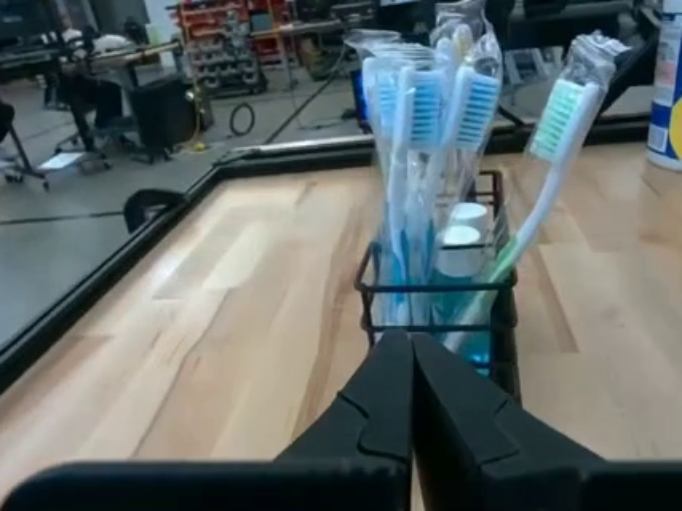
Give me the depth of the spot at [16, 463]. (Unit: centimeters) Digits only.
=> 35.2
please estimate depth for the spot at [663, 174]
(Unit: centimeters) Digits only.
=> 60.0
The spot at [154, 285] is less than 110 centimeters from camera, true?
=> Yes
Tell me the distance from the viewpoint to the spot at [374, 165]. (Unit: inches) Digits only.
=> 30.8
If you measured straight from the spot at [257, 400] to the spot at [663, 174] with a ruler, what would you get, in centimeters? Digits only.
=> 53.8
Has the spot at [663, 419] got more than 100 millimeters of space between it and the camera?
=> Yes
